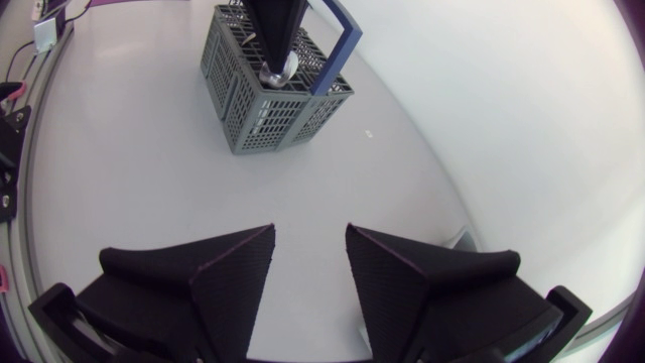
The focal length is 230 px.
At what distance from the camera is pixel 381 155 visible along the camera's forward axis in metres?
0.473

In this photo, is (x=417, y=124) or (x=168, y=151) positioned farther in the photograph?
(x=417, y=124)

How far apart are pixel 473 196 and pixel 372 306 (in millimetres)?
667

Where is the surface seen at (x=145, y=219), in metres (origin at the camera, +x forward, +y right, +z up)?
(0.198, -0.183, -0.054)

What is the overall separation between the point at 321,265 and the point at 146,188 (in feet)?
0.779

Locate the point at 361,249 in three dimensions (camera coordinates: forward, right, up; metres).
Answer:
(0.101, 0.022, -0.037)

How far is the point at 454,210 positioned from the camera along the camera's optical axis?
0.536 m

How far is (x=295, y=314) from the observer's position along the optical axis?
0.749ft

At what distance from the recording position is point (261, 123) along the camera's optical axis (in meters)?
0.262

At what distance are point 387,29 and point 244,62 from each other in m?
0.647

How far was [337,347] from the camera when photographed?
0.734 ft

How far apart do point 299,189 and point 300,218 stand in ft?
0.146

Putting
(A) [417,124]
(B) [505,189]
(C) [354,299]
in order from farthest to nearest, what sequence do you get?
1. (A) [417,124]
2. (B) [505,189]
3. (C) [354,299]

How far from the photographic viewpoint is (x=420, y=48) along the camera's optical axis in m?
0.588

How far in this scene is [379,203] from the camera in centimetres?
39.4

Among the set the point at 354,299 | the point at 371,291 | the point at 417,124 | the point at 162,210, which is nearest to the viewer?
the point at 371,291

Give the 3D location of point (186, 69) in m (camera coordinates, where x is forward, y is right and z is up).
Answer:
(0.330, -0.221, 0.177)

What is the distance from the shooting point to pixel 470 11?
0.426m

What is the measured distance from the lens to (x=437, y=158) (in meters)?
0.636

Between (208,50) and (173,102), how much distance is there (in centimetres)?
10.5

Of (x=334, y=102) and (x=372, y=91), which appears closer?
(x=334, y=102)

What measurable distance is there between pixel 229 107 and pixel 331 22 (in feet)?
2.533

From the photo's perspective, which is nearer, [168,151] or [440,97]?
[168,151]
